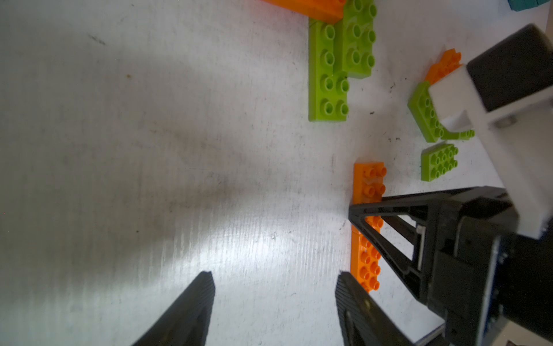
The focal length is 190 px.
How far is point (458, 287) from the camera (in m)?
0.110
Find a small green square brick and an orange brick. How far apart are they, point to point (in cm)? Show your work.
Small green square brick: at (438, 161), depth ≈ 23.1 cm
Orange brick: at (448, 64), depth ≈ 22.3 cm
Gap in the image plane ≈ 10.5 cm
Depth gap = 23.1 - 22.3 = 0.8 cm
Straight-line distance = √(gap in the image plane² + depth gap²) = √(10.5² + 0.8²) = 10.5 cm
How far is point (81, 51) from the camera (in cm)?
8.8
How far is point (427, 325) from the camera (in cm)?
30.3
